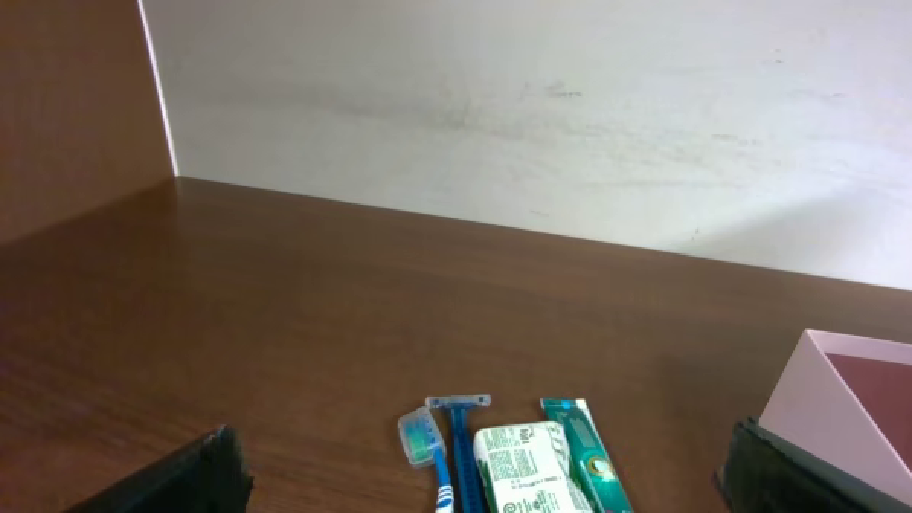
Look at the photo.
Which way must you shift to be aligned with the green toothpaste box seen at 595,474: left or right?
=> Right.
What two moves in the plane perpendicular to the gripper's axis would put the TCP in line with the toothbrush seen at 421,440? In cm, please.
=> 4.1 centimetres left, 15.8 centimetres down.
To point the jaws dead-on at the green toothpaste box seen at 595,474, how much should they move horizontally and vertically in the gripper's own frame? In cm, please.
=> 6.5 centimetres right, 16.2 centimetres down.
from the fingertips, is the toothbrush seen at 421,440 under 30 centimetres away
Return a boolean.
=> True
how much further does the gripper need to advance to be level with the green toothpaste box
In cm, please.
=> Approx. 14.1 centimetres.
